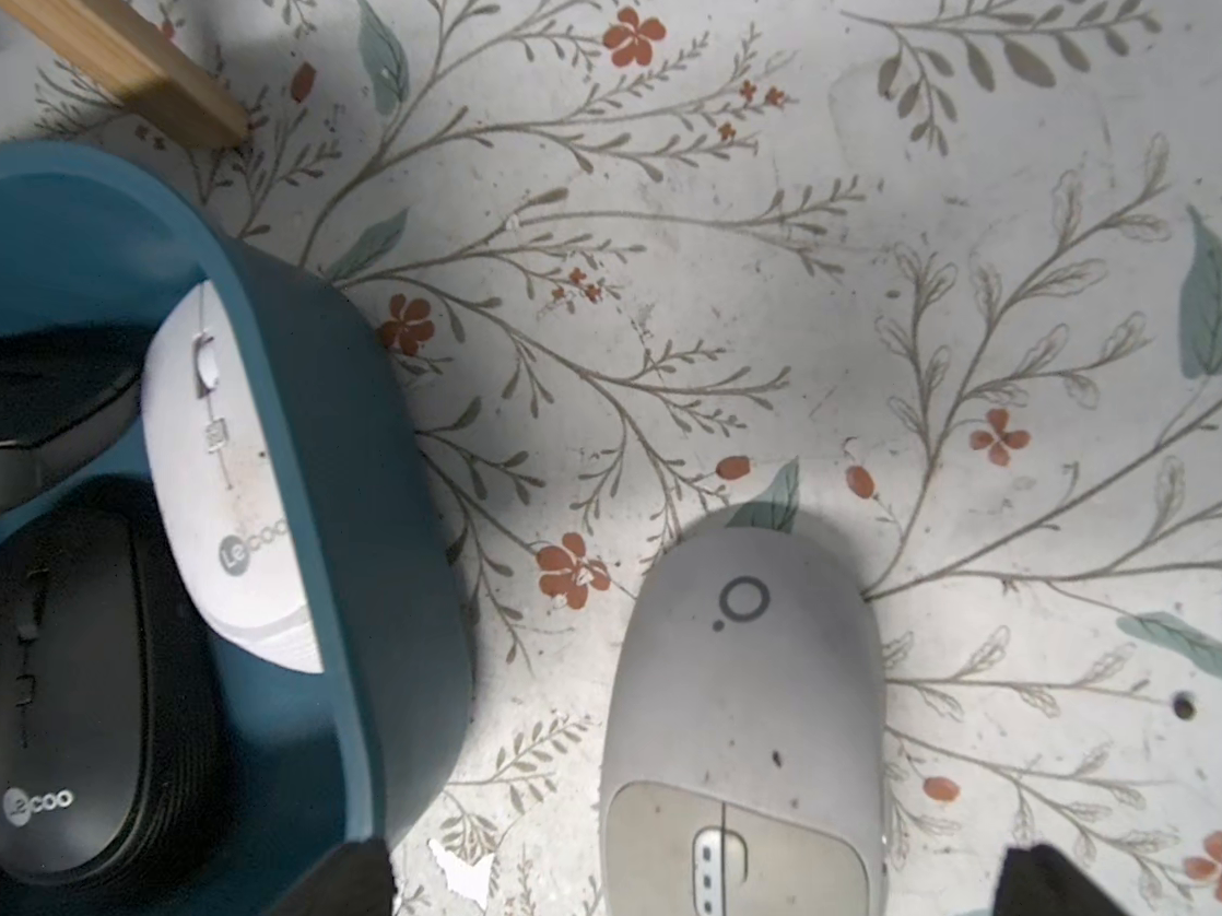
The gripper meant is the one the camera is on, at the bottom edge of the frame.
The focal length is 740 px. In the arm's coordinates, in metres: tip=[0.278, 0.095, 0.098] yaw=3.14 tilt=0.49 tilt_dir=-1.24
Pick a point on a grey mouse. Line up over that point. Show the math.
Grey mouse: pixel (747, 797)
Where the gripper would land: (755, 734)
Gap right in the image: about -0.001 m
Gap up in the image: about -0.011 m
Image right, in the arm's axes = (cos(yaw), sin(yaw)) = (cos(3.14), sin(3.14)) = (-1.000, 0.002)
Image up, in the arm's axes = (-sin(yaw), cos(yaw)) = (-0.002, -1.000)
Move = gap right * image right + gap up * image up = -0.001 * (-1.000, 0.002) + (-0.011) * (-0.002, -1.000) = (0.001, 0.011) m
Target = tip + move = (0.278, 0.095) + (0.001, 0.011) = (0.279, 0.106) m
Distance to move = sqrt(0.001^2 + 0.011^2) = 0.011 m
Lined up to begin with (within 0.02 m)? 0.011 < 0.02, so yes
